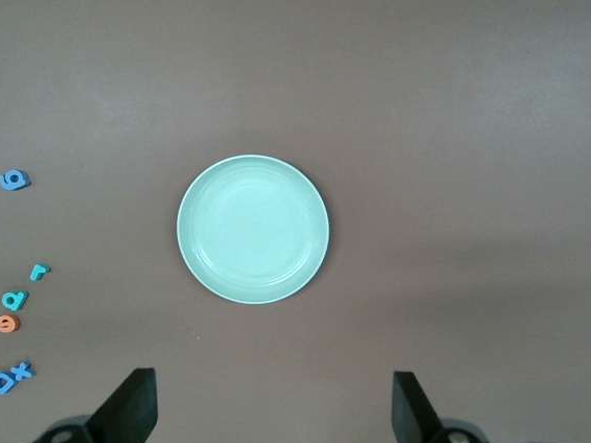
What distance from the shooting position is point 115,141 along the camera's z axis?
54.0cm

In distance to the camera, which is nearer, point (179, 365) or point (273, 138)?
point (273, 138)

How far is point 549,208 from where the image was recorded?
540 millimetres

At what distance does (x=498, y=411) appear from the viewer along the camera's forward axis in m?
0.584

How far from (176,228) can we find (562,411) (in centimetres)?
63.0

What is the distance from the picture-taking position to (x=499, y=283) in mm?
556

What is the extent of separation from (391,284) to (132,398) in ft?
1.550

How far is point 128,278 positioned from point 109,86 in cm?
25.9

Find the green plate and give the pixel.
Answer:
(252, 229)

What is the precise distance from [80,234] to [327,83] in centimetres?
39.4

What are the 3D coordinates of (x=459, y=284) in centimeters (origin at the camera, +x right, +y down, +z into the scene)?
(23.1, 9.0, 55.8)

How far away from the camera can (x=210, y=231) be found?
21.52 inches

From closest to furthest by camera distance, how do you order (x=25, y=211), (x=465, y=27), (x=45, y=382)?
1. (x=465, y=27)
2. (x=25, y=211)
3. (x=45, y=382)

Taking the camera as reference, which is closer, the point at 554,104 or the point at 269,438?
the point at 554,104

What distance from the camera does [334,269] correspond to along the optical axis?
0.559m

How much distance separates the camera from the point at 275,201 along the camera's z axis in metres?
0.540

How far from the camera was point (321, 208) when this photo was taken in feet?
1.727

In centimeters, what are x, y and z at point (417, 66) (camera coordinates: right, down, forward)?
(15.6, -19.9, 51.7)
